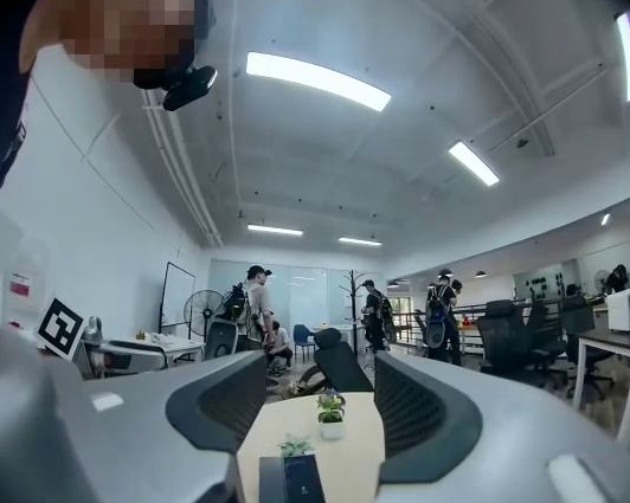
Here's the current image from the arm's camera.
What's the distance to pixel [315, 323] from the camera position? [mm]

About 4608 mm.

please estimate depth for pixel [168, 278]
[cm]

About 215.3 cm.

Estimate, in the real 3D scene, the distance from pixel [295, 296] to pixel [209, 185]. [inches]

About 134.2 in.

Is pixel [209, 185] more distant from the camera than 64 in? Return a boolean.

True

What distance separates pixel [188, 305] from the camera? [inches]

About 103.8 in.

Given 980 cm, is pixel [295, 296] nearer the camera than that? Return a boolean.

True

